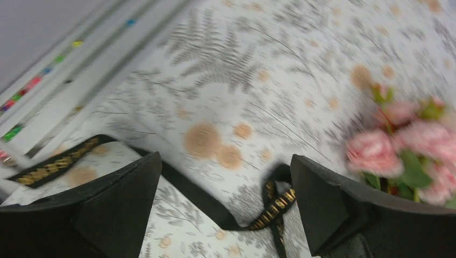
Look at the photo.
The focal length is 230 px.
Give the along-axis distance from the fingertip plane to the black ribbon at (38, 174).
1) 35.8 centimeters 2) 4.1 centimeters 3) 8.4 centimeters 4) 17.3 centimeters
2) 4.1 centimeters
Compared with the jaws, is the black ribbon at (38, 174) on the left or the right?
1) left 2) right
1) left
